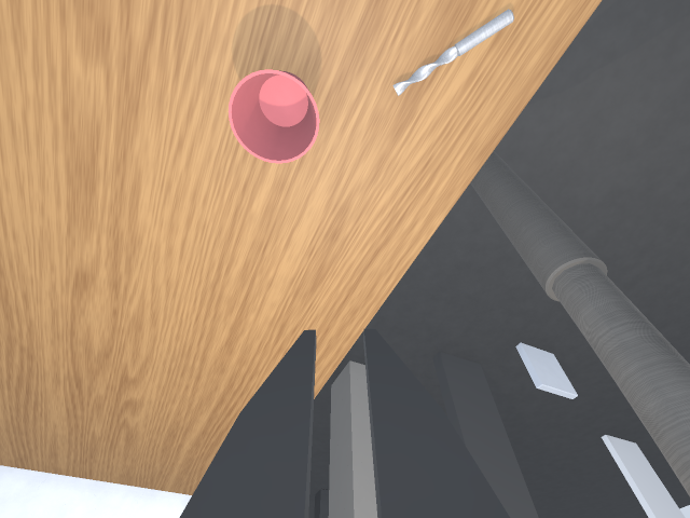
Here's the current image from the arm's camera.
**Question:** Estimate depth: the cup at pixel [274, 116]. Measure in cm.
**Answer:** Looks like 41.3 centimetres.

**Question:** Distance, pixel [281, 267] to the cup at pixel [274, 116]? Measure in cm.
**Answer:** Roughly 22.5 centimetres.

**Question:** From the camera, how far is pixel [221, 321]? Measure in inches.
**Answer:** Its depth is about 24.3 inches.

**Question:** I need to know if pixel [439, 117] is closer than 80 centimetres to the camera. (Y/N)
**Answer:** Y

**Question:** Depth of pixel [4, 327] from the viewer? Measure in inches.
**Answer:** About 24.5 inches.

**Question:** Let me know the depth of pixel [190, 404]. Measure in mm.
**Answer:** About 769 millimetres from the camera.

